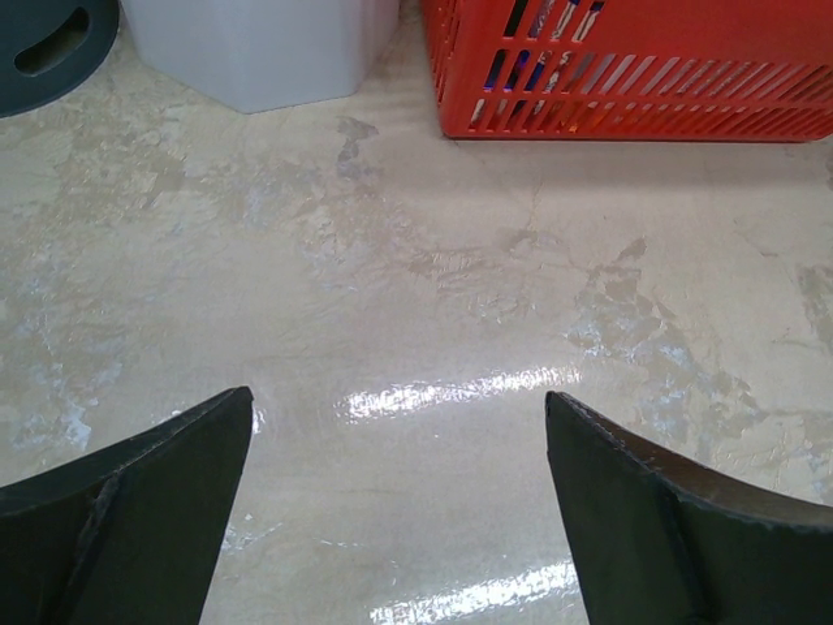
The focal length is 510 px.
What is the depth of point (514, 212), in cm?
40.2
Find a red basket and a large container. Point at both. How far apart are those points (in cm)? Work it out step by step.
Red basket: pixel (693, 70), depth ≈ 34.6 cm
Large container: pixel (258, 55), depth ≈ 34.1 cm
Offset across the image ≈ 29.8 cm
Depth offset = 34.6 - 34.1 = 0.5 cm
Straight-line distance = sqrt(offset across the image^2 + depth offset^2) = sqrt(29.8^2 + 0.5^2) = 29.8 cm
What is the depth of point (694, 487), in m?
0.078
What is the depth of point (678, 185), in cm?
44.3
